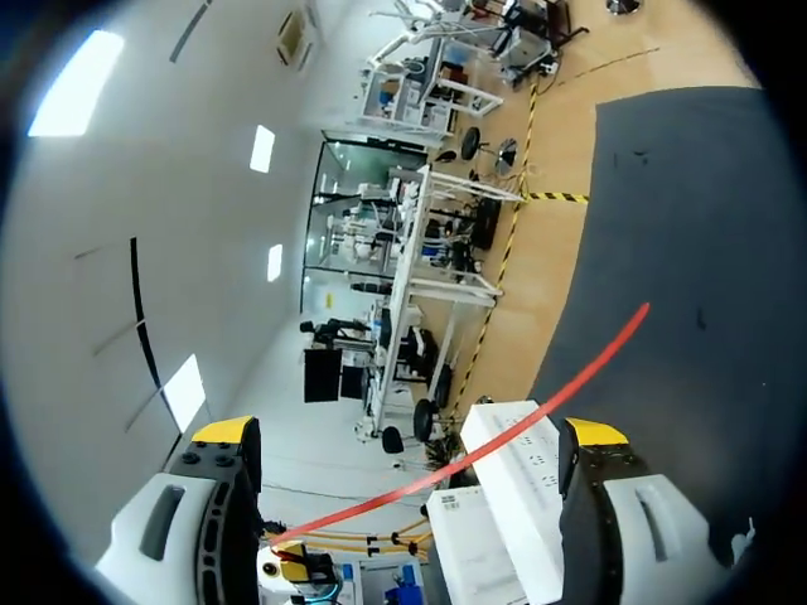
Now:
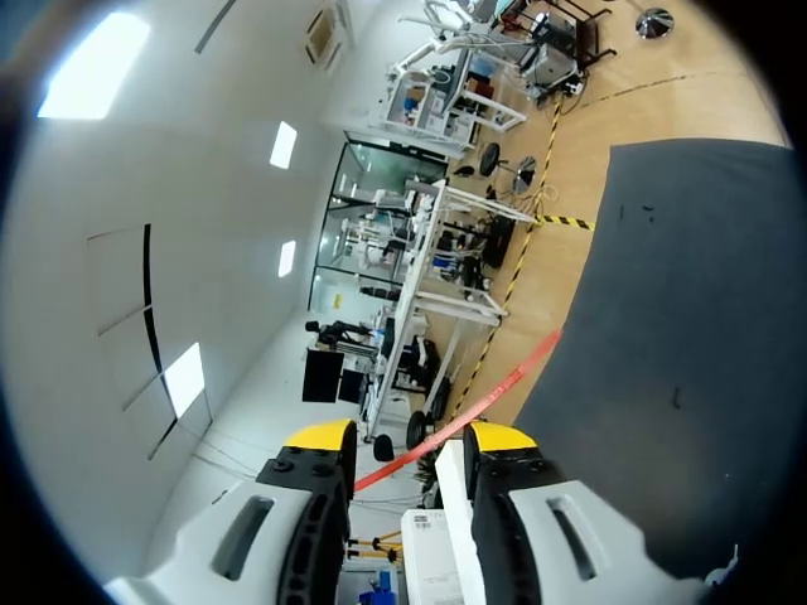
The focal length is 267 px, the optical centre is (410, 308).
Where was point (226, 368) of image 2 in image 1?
[225, 378]
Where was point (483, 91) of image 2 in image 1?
[458, 78]
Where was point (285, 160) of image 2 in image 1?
[265, 164]
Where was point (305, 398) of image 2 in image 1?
[307, 399]
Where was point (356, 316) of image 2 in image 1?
[349, 314]
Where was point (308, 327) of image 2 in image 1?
[302, 328]
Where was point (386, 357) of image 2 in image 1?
[385, 348]
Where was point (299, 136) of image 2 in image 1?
[277, 139]
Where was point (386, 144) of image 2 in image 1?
[364, 140]
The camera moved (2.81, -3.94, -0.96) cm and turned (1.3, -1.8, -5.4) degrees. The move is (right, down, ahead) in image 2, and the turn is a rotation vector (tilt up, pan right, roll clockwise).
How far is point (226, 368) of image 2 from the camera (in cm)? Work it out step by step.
In image 1: (225, 378)
Lens distortion: too large to triangulate
Depth ≈ 282.8 cm
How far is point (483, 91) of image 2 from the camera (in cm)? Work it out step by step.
In image 1: (458, 78)
Lens distortion: too large to triangulate
Depth ≈ 293.4 cm
